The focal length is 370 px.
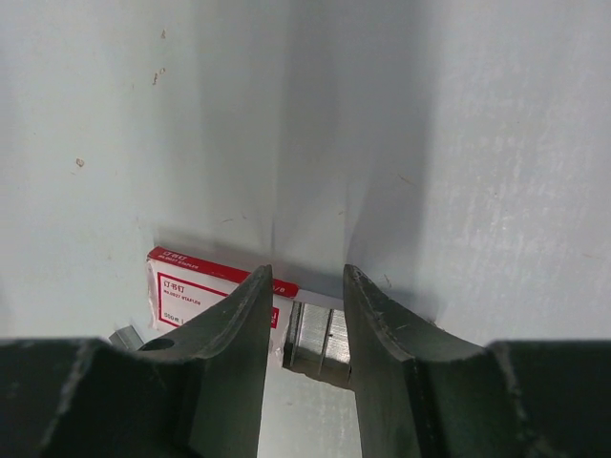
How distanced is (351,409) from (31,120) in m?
0.201

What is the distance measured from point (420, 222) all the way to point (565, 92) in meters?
0.059

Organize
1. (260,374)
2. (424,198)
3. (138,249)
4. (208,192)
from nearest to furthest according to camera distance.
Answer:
1. (260,374)
2. (424,198)
3. (208,192)
4. (138,249)

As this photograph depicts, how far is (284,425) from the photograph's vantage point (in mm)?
197

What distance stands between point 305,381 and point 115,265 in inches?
4.34

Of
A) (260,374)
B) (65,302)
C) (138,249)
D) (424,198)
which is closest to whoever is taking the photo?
(260,374)

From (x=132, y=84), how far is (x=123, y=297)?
10.6cm

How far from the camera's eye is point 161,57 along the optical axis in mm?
140

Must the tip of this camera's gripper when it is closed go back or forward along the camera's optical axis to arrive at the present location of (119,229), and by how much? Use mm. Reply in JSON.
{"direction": "forward", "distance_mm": 27}

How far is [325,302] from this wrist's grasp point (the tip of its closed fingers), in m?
0.019

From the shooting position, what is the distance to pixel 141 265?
0.181m

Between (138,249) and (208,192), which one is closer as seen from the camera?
(208,192)

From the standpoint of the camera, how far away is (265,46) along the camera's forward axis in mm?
129

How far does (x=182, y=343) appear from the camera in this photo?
74 millimetres

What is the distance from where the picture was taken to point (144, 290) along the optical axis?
186 millimetres

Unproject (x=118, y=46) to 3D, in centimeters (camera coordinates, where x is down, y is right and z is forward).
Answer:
(-7.2, -7.4, 14.2)

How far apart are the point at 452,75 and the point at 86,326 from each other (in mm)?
219

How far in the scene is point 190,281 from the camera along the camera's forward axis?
0.167m

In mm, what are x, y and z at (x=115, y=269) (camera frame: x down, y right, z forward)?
(19, -98, 187)

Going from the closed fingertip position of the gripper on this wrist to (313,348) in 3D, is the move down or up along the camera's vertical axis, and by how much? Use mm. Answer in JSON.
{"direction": "down", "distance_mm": 36}

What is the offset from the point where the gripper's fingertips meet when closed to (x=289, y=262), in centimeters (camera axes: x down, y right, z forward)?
(-0.4, -0.7, 0.9)

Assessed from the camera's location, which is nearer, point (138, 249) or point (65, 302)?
point (138, 249)

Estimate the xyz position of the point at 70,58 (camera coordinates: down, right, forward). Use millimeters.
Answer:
(-70, -97, 150)

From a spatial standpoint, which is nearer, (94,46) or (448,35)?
(448,35)

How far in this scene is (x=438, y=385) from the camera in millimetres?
47

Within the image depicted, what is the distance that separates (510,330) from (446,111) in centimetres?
8.8

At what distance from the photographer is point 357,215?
14.3 centimetres
